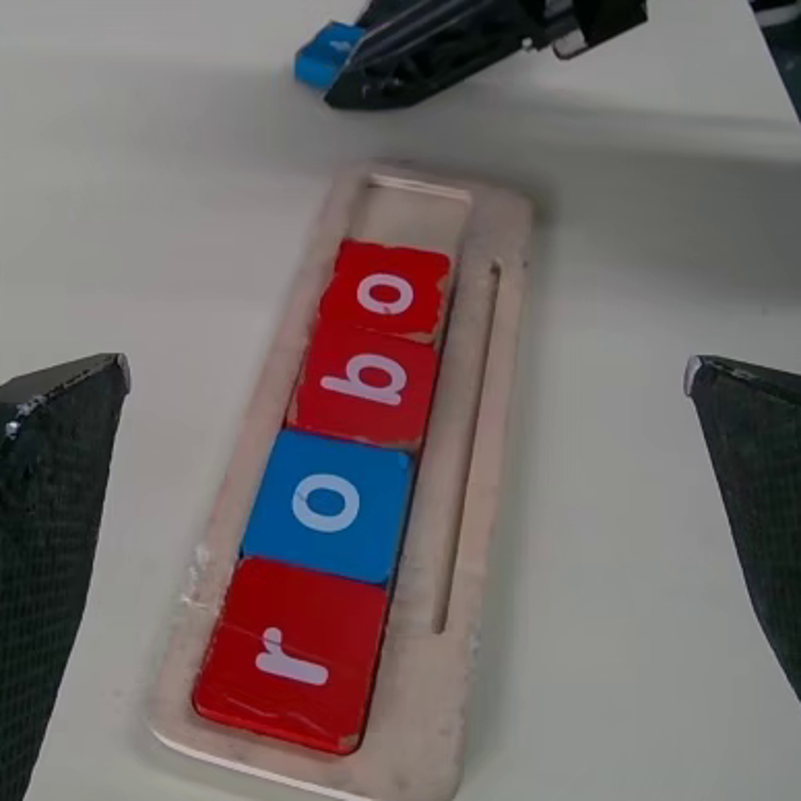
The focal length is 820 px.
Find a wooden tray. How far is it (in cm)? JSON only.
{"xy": [482, 508], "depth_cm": 17.8}
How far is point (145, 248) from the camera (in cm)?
22.4
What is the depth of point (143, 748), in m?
0.148
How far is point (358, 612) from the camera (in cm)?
15.6
